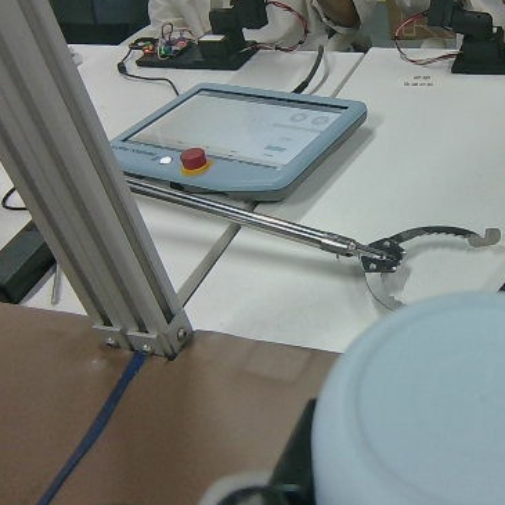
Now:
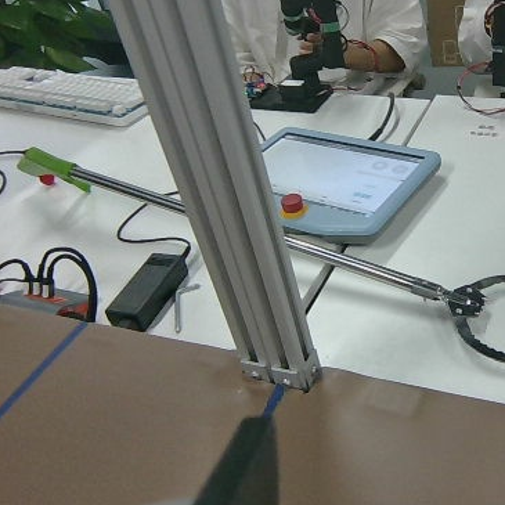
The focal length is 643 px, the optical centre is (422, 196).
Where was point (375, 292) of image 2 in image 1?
[284, 251]
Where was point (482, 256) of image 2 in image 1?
[406, 209]
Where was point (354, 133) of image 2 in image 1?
[276, 87]
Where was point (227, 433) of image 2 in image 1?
[74, 409]
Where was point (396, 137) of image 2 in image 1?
[324, 90]
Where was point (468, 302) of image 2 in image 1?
[384, 256]
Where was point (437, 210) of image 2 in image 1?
[361, 163]
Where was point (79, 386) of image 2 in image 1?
out of view
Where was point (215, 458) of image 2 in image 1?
[54, 438]
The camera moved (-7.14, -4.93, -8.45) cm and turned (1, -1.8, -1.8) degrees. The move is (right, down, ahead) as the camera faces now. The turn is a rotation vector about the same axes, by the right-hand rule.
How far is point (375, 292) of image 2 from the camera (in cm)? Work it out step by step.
In image 1: (284, 251)
Lens distortion: small
Corrected for the turn = (284, 251) rotated by (-1, 1.8, 1.8) degrees = (303, 258)
Parallax in x = 303 - 375 = -72 px
Pixels from centre = 303 - 422 = -119 px
Depth = (focal length · move right - pixels from centre · move ahead) / parallax = (643 · (-7.14) - (-119) · (-8.45)) / (-72) = (-4591.02 - 1005.55) / (-72) = -5596.57 / (-72) = 77.7 cm
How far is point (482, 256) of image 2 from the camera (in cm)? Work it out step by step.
In image 1: (406, 209)
Lens distortion: small
Corrected for the turn = (406, 209) rotated by (-1, 1.8, 1.8) degrees = (426, 220)
Parallax in x = 426 - 482 = -56 px
Pixels from centre = 426 - 422 = 4 px
Depth = (focal length · move right - pixels from centre · move ahead) / parallax = (643 · (-7.14) - 4 · (-8.45)) / (-56) = (-4591.02 - (-33.8)) / (-56) = -4557.22 / (-56) = 81.4 cm
